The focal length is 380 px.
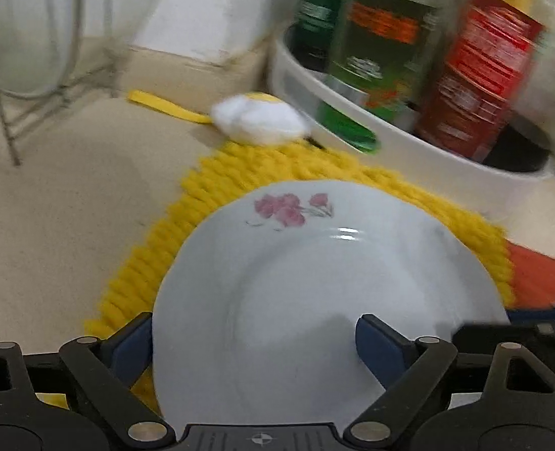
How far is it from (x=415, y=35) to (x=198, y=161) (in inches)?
6.64

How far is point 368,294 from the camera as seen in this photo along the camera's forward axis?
16.3 centimetres

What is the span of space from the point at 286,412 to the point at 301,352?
0.03 metres

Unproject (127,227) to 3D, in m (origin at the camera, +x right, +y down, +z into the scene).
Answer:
(-0.091, 0.001, 0.217)

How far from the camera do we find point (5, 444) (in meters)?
0.04

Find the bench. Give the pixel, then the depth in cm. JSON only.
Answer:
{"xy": [50, 204], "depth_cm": 21.8}

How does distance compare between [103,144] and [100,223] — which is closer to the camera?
[100,223]

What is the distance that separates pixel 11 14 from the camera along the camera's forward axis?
0.579ft

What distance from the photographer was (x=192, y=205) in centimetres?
21.8

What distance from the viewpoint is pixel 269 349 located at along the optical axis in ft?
0.47

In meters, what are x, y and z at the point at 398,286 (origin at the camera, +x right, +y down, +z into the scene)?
(0.056, 0.028, 0.167)

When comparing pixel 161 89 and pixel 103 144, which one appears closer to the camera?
pixel 103 144

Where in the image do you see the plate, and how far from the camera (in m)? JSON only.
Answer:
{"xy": [313, 284], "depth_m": 0.161}

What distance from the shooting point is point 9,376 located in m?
0.07

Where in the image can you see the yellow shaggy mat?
(172,254)

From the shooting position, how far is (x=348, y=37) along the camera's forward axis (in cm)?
23.4

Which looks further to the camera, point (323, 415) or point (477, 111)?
point (477, 111)

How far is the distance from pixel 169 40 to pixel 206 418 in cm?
29.5

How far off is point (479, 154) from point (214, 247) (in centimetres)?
21.7

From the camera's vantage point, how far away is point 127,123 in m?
0.29
